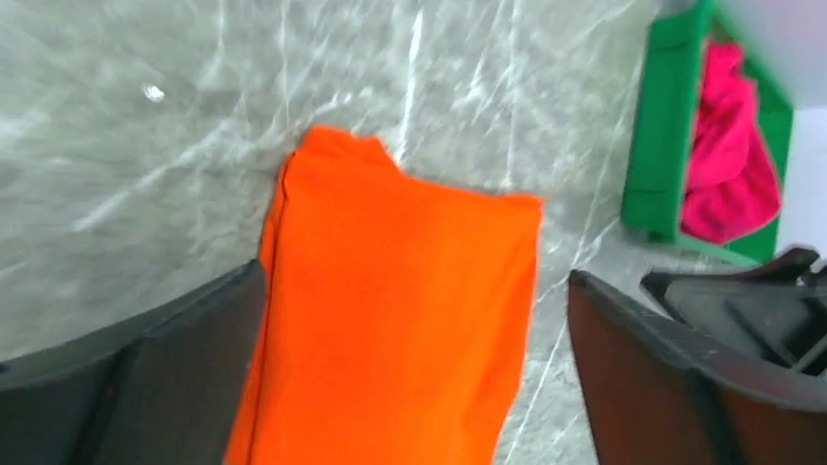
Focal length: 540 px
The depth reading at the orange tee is 0.315 meters.
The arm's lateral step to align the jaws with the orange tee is 0.023 meters to the left.
